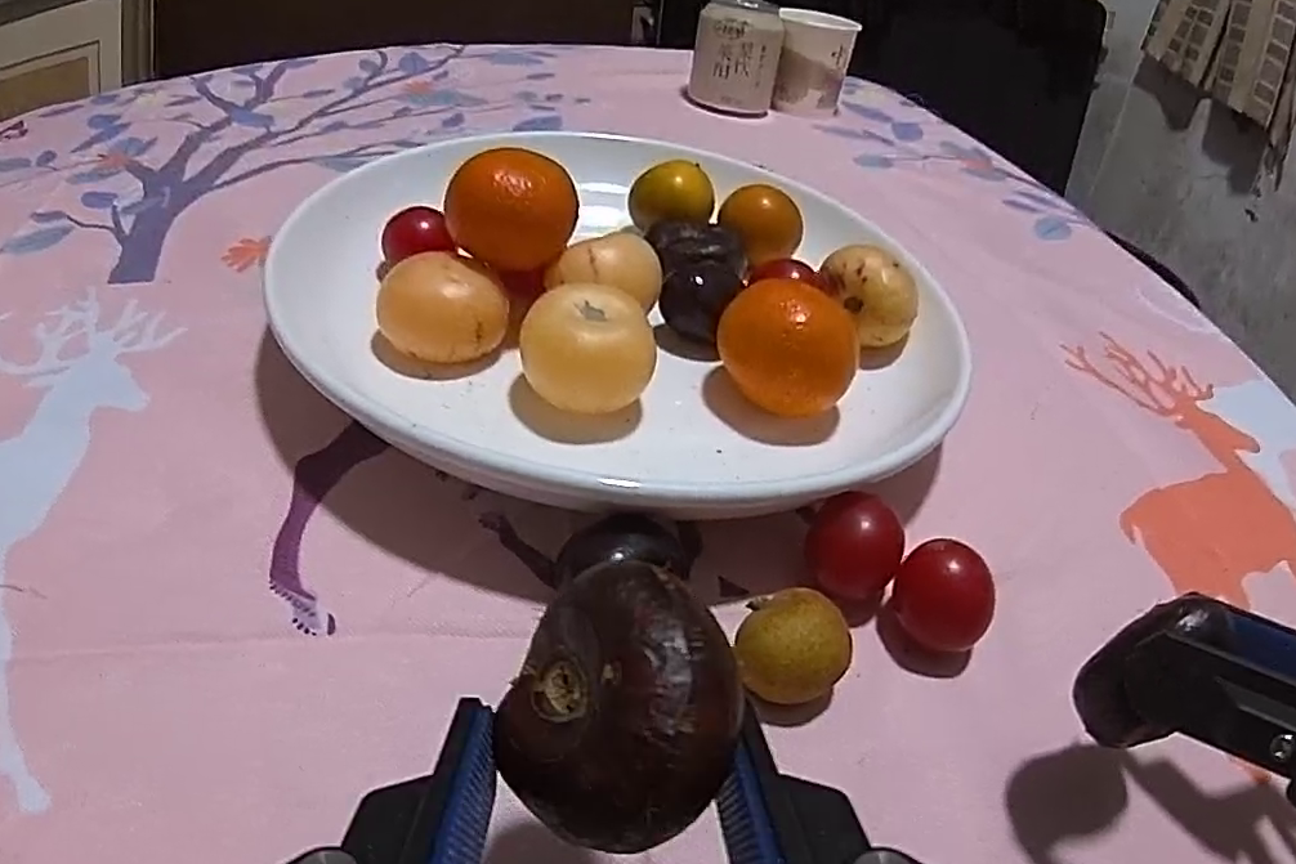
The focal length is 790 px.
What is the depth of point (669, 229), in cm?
30.3
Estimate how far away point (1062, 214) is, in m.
0.47
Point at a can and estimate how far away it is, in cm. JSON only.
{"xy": [733, 57], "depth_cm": 50.2}
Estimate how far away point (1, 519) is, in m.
0.20
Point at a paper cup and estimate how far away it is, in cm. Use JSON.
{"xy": [817, 61], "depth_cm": 52.1}
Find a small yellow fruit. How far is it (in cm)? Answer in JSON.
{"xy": [791, 647], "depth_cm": 17.9}
